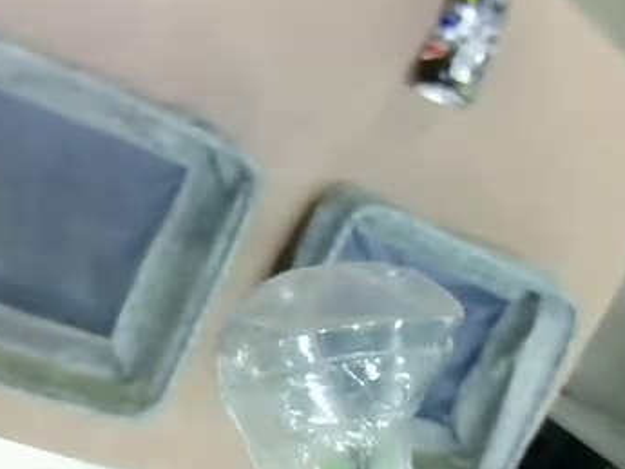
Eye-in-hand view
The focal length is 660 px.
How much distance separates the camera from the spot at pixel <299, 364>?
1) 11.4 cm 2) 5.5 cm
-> 1)
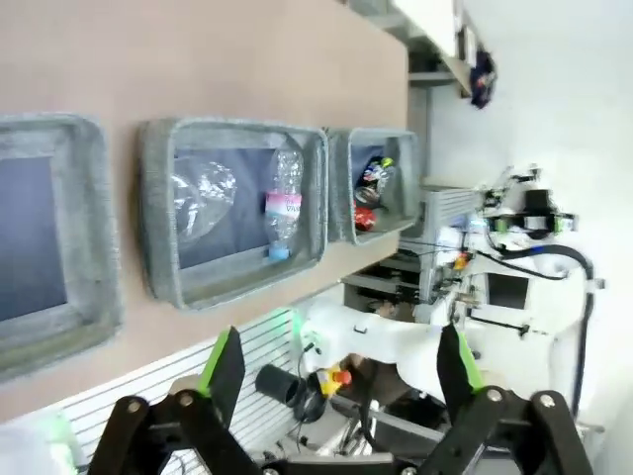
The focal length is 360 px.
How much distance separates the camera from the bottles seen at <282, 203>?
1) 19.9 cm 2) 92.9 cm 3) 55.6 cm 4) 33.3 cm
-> 3)
